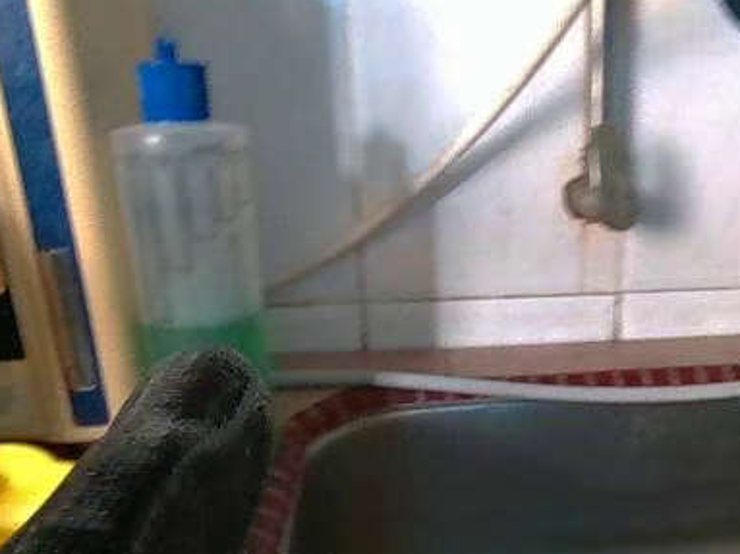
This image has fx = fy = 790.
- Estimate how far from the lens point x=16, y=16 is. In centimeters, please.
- 34.9 cm
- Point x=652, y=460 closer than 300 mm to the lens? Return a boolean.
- False
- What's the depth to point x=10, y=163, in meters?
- 0.363 m
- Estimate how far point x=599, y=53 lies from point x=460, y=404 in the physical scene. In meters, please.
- 0.244 m
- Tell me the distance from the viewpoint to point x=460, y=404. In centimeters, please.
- 48.8 cm
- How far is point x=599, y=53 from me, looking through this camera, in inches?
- 19.8 in
